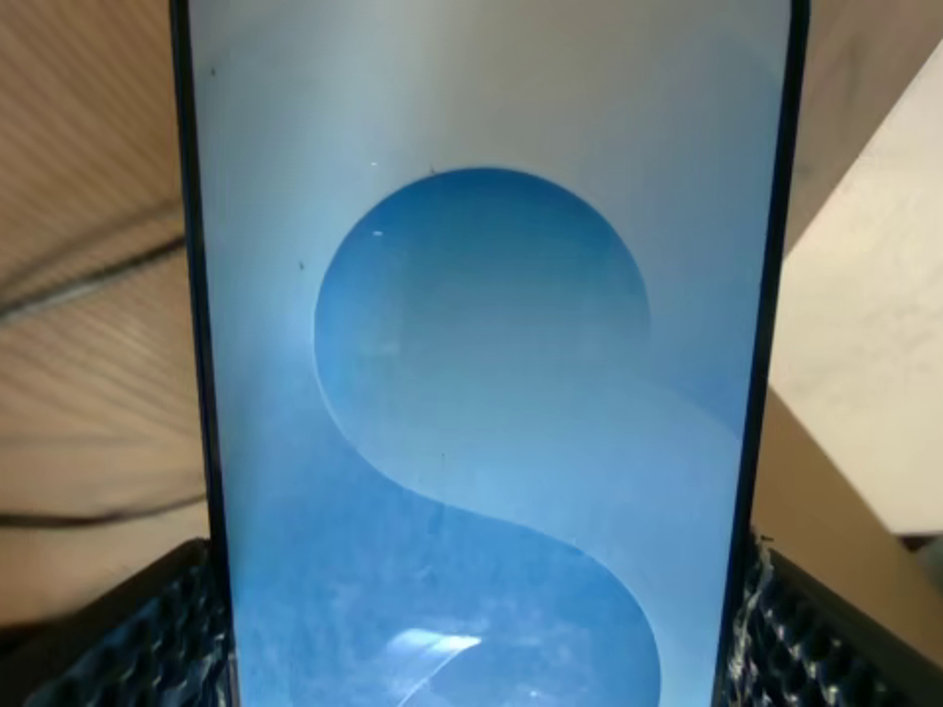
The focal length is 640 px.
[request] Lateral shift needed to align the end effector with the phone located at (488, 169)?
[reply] 0.1 cm right
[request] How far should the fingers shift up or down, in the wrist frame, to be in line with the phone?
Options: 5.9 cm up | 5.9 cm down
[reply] 5.9 cm up
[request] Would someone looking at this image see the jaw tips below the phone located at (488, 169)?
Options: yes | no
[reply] yes
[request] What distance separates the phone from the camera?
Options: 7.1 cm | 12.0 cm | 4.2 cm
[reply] 7.1 cm
